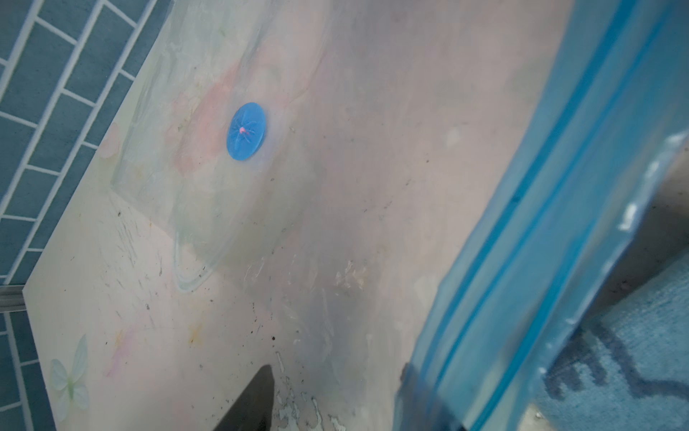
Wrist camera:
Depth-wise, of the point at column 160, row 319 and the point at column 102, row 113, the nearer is the point at column 160, row 319.
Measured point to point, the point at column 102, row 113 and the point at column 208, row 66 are 8.2 in apart.
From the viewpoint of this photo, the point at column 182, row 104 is 11.2 in away.
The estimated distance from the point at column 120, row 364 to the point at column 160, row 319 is 3.3 in.
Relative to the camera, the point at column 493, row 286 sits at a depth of 5.8 in.
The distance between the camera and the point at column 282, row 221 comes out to 8.4 in.
